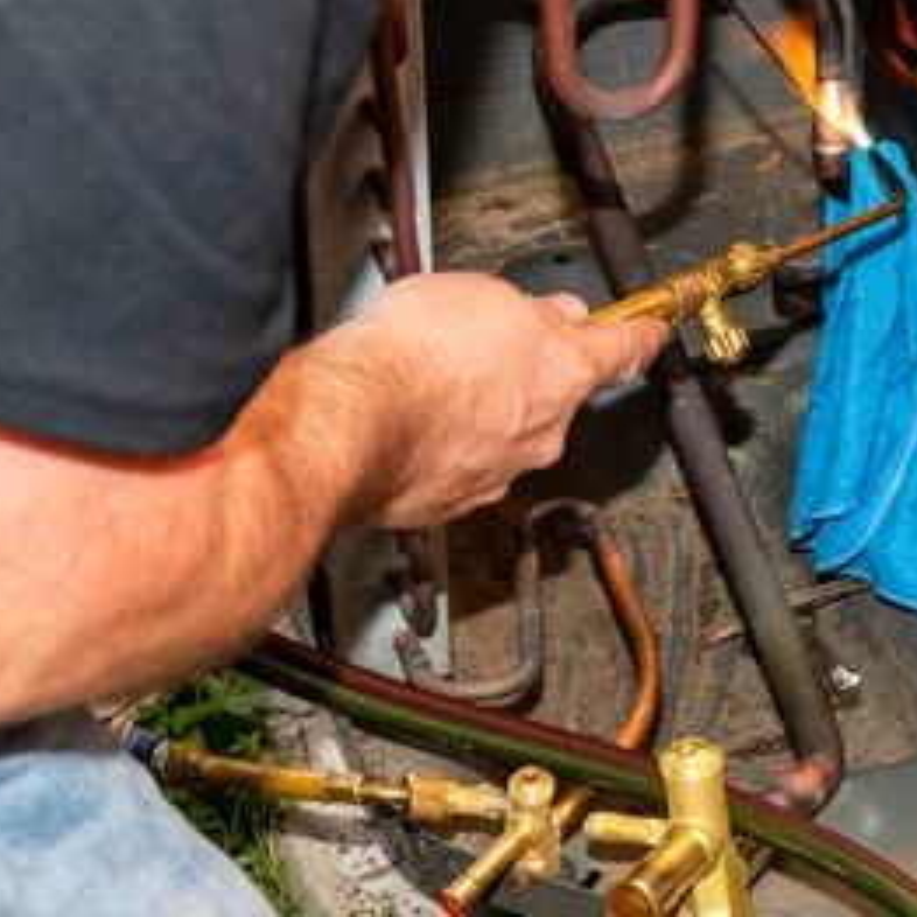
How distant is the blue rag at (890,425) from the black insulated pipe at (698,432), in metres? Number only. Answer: 0.10
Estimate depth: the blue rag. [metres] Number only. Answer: 1.97
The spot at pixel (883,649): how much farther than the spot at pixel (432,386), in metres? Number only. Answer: 0.60
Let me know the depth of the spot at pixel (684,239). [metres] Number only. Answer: 2.29
